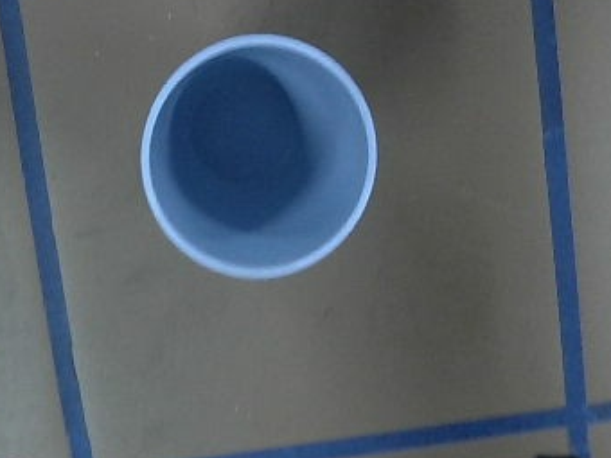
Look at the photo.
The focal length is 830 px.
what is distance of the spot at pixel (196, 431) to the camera 399 millimeters.
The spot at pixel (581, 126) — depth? 392 millimeters.
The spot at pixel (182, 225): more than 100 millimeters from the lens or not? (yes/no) Yes.
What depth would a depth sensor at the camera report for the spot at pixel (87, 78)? 360 millimeters.
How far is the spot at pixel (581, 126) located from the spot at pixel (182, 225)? 201 millimeters.
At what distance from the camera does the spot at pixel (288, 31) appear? 368 millimeters.
